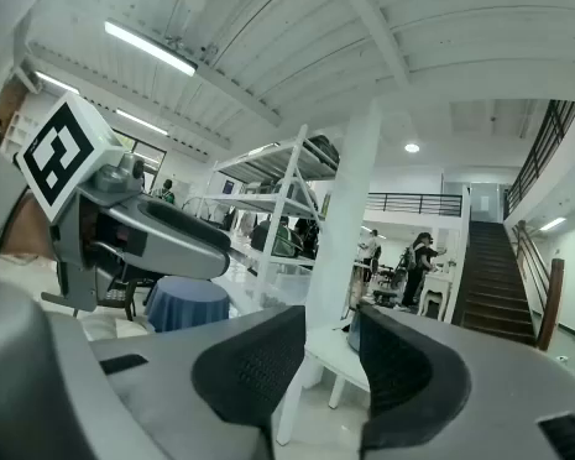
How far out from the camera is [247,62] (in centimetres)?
167.9

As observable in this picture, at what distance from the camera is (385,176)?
729.4cm

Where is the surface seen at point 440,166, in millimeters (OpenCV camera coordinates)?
(5803, -2442, 5397)

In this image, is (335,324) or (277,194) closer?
(335,324)

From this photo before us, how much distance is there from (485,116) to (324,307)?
7.19 meters

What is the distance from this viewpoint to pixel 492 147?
3666 mm

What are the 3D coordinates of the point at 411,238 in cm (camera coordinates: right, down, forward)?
(480.3, 39.1, 631.7)

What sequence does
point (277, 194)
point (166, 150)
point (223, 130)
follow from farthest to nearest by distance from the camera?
1. point (166, 150)
2. point (223, 130)
3. point (277, 194)

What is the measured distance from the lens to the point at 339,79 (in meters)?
1.59

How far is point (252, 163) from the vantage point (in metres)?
1.99

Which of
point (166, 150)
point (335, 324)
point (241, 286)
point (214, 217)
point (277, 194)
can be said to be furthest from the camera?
point (214, 217)

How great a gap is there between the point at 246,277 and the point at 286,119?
7.481 ft

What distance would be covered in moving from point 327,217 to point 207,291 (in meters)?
1.10

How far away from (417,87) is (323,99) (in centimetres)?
117.3

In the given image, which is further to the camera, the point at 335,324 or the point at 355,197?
the point at 355,197

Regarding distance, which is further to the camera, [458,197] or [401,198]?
[401,198]

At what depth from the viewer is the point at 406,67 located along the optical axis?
1.08 m

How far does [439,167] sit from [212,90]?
806.9cm

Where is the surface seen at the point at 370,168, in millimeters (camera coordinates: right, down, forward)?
(740, -562, 1531)

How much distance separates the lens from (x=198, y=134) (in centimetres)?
367.0

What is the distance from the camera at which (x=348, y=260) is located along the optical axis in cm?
149.0

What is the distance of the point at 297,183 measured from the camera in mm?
1517

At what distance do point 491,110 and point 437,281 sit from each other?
18.473 feet
